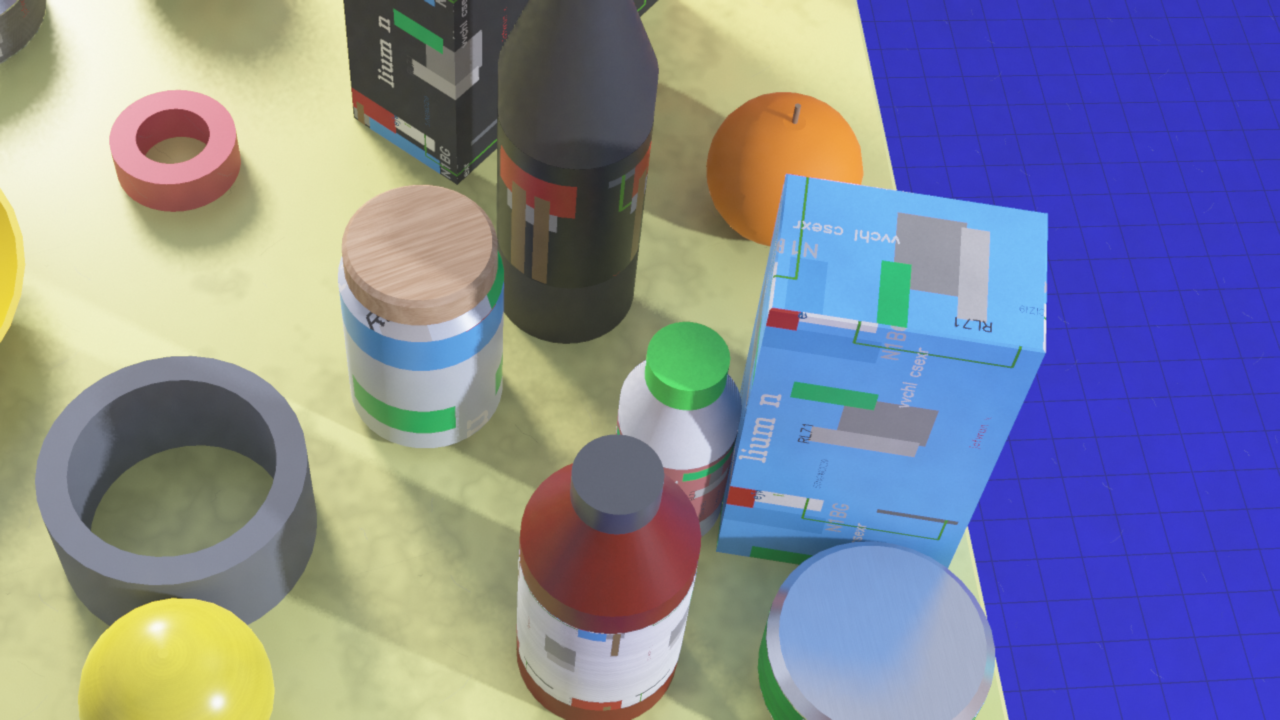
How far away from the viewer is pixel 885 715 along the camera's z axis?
650mm

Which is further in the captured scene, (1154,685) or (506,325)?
(1154,685)

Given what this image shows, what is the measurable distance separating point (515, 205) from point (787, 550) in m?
0.172

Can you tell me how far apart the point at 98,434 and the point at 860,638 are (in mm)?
297

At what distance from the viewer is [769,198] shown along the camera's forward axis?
0.766 m

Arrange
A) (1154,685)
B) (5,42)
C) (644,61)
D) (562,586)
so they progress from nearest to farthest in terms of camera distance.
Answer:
(562,586), (644,61), (5,42), (1154,685)

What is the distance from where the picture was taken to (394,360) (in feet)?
2.239

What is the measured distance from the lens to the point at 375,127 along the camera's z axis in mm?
828

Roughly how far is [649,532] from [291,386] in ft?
0.722

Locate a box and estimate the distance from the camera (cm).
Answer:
(882,369), 60.3 cm

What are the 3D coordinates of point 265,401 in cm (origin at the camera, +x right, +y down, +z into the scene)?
(-14.2, 1.6, 69.0)

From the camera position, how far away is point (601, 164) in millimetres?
679

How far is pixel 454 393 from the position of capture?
2.312ft

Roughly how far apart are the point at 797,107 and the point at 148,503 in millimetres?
309

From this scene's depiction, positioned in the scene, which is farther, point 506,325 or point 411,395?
point 506,325

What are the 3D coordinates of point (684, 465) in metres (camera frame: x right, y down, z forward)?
(0.016, 0.039, 0.670)

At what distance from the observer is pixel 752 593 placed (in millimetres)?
713

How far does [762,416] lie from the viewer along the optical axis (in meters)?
0.637
